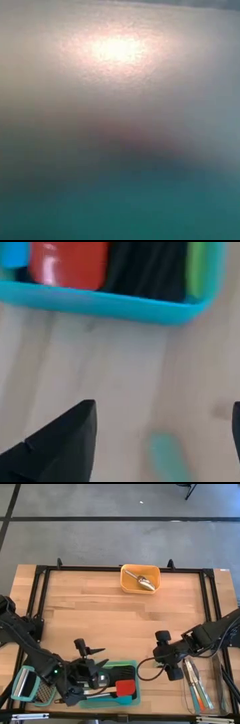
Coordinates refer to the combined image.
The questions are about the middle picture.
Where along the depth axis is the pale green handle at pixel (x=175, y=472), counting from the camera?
Looks like 23.8cm.
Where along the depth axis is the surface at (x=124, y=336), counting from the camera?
Looks like 26.2cm.
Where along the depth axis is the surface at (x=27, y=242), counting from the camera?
Looks like 26.2cm.
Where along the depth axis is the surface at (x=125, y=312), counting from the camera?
Looks like 23.1cm.
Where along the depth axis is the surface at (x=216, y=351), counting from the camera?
Looks like 25.2cm.
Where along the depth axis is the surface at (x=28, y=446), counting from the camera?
Looks like 7.2cm.
